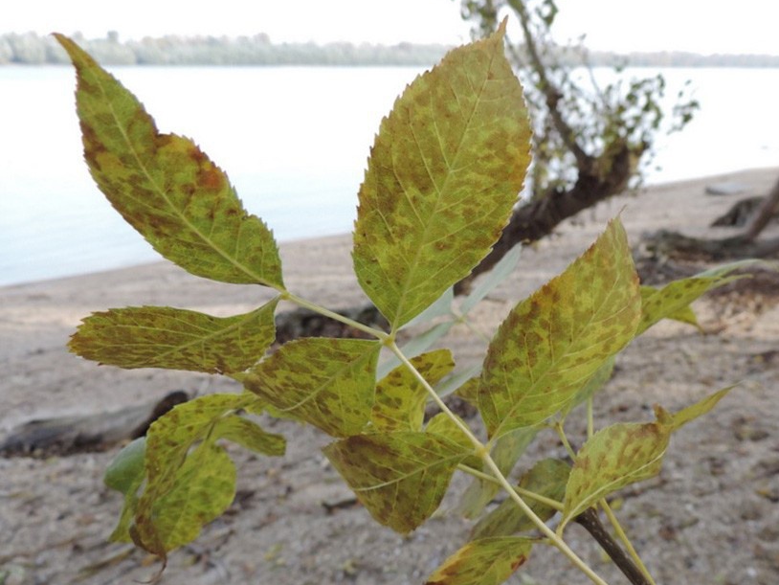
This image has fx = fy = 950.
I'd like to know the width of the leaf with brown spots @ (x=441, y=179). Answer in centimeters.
approximately 4.5 centimeters

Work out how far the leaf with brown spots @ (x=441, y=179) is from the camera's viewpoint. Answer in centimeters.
approximately 28.0 centimeters

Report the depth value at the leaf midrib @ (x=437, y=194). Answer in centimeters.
approximately 28.1 centimeters

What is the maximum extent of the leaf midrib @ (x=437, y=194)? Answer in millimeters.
approximately 90 millimeters

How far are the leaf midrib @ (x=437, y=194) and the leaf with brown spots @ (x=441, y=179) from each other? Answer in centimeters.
approximately 0.5 centimeters

